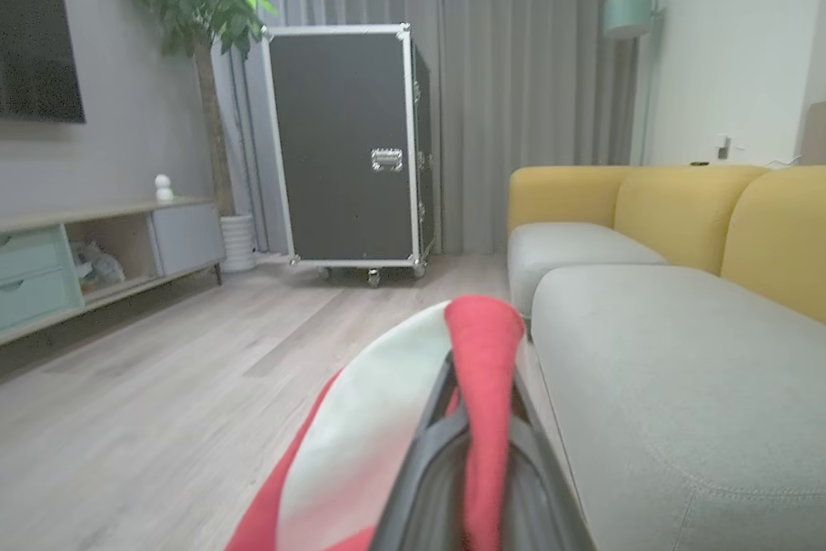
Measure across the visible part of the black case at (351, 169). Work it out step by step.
Physical size ≈ 116.5 cm
Opposite edges: (343, 26), (357, 268)
Size in the image = √((357 - 343)² + (268 - 26)²) = 242 px
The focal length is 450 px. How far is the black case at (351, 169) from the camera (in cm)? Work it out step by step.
Depth = focal length · physical size / size in the image = 450 · 116.5 / 242 = 216.6 cm
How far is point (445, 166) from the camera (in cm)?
332.9
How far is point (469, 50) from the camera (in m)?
3.095
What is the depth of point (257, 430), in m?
1.167
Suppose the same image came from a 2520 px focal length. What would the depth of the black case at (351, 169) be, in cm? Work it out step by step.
Depth = focal length · physical size / size in the image = 2520 · 116.5 / 242 = 1213.1 cm
